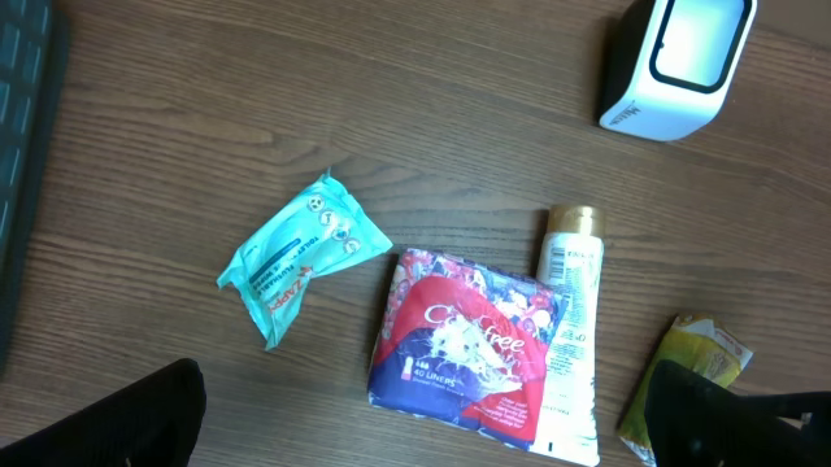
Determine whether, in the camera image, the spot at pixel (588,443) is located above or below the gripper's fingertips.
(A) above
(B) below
(B) below
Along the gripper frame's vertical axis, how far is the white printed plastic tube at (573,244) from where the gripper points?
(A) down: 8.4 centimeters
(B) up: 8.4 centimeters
(A) down: 8.4 centimeters
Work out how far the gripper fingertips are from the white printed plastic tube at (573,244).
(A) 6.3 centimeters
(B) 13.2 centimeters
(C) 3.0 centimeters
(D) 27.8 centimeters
(D) 27.8 centimeters
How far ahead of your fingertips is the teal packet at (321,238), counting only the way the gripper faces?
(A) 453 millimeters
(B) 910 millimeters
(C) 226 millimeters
(C) 226 millimeters
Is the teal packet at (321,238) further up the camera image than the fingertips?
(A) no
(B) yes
(B) yes
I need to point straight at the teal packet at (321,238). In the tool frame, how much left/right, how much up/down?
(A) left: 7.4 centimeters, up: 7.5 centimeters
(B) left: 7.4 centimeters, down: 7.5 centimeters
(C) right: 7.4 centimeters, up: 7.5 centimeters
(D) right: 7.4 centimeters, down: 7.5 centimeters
(B) left: 7.4 centimeters, down: 7.5 centimeters
